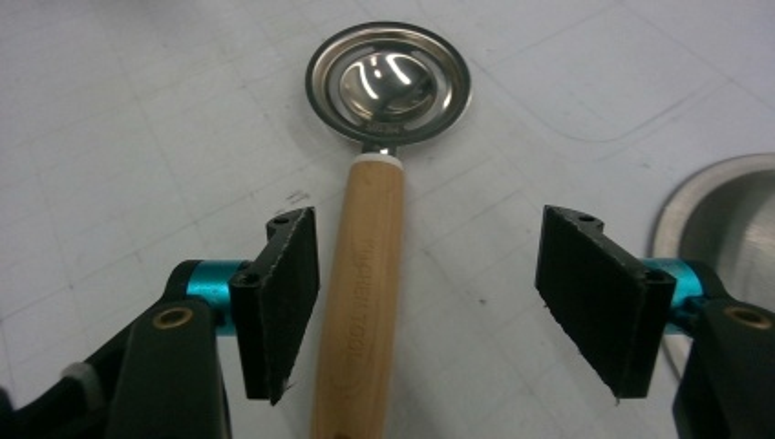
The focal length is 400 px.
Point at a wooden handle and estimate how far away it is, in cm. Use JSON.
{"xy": [359, 324], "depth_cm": 12.2}
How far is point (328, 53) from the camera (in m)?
0.184
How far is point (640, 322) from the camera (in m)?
0.065
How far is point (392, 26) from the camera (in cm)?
19.2
